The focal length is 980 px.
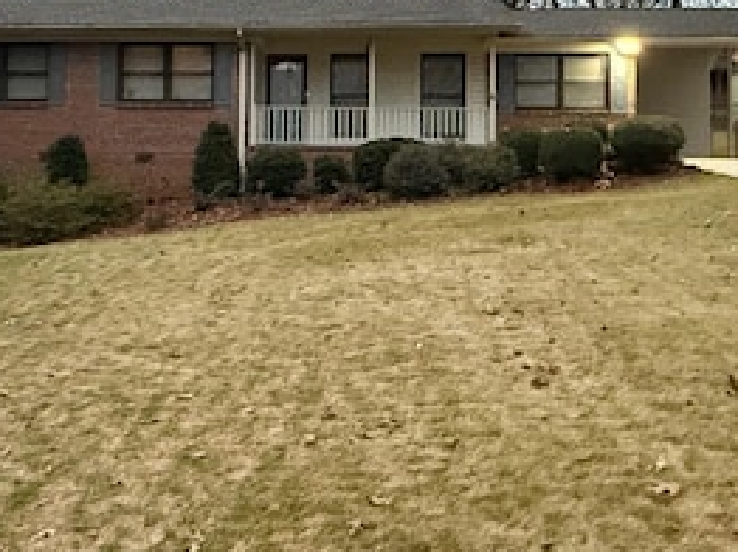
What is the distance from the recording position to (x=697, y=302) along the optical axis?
7417 mm

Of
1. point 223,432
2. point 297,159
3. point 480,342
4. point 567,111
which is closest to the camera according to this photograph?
point 223,432

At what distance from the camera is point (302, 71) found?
19552 millimetres

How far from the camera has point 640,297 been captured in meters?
7.71

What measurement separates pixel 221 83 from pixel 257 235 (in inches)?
261

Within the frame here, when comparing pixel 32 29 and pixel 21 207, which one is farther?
pixel 32 29

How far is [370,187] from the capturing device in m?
16.1

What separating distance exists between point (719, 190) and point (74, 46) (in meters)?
11.9

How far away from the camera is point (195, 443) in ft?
17.6

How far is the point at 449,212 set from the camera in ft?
44.0

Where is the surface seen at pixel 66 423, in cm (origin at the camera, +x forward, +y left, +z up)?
(578, 177, -84)

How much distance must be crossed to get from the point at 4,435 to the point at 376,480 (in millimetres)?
2285

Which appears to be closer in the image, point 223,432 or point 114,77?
point 223,432

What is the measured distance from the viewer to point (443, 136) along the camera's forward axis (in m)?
19.0

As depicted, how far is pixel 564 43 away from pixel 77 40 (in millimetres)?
9876

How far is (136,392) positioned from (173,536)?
6.73 ft

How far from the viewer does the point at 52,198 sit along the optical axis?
14.2 m

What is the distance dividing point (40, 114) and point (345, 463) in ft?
49.9

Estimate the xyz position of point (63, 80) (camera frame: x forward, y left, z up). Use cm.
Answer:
(1821, 588, 377)

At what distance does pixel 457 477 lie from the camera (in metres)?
4.71

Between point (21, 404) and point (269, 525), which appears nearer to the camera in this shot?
point (269, 525)

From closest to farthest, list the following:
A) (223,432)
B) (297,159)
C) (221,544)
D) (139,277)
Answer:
(221,544)
(223,432)
(139,277)
(297,159)

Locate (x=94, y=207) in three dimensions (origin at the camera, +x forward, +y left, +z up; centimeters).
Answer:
(1452, 414, 106)
